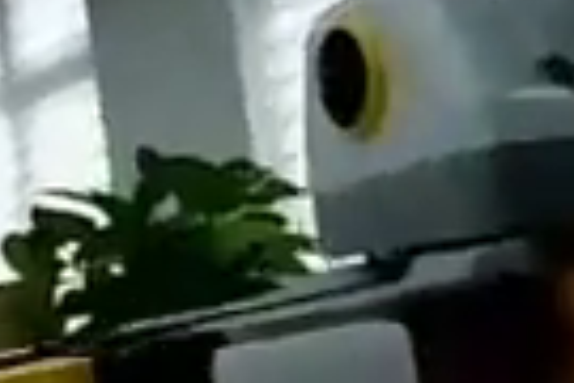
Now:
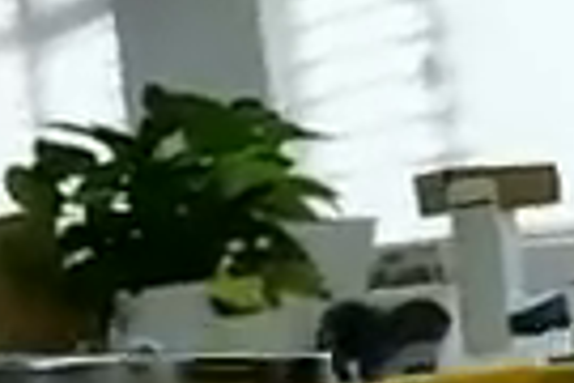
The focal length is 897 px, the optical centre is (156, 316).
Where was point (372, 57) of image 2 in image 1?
hidden
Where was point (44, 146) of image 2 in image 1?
[40, 213]
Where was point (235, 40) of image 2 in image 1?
[218, 96]
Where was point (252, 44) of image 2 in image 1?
[234, 99]
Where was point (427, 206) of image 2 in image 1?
hidden
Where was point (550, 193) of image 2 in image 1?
hidden
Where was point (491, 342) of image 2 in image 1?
out of view
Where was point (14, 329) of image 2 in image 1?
out of view
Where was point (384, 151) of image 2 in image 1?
hidden
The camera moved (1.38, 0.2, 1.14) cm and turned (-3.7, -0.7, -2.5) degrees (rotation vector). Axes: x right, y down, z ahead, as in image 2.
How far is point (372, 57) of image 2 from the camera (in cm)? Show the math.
In image 1: hidden, so can't triangulate
Estimated depth ≈ 257.2 cm
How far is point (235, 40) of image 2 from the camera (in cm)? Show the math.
In image 1: (218, 96)
Lens distortion: too large to triangulate
Estimated depth ≈ 285.5 cm
